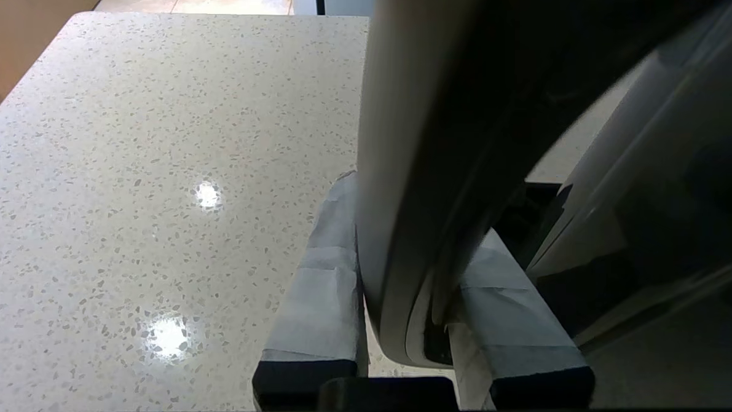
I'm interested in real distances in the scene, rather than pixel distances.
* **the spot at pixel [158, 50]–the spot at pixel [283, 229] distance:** 25 cm.
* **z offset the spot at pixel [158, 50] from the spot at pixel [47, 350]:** 16 cm.
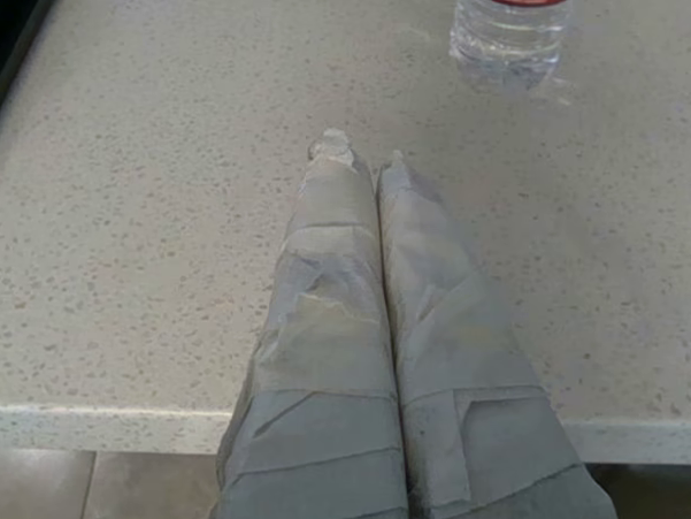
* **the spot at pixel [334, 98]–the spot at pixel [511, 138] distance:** 10 cm.
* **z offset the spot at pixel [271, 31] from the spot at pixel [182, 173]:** 8 cm.
